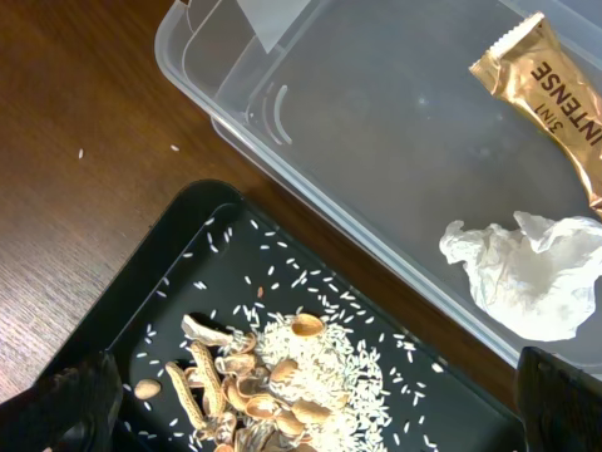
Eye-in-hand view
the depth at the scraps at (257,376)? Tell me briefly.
Close to 0.263 meters.

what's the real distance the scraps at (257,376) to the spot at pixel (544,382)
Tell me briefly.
Looks like 0.208 meters.

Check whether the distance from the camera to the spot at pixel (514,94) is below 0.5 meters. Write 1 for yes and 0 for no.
1

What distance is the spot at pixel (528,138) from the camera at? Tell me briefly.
Roughly 0.250 meters.

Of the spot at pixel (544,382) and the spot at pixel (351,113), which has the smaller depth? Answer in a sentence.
It's the spot at pixel (544,382).

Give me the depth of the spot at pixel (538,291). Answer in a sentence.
That's 0.194 meters.

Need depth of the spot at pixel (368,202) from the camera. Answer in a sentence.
The camera is 0.263 meters from the spot at pixel (368,202).

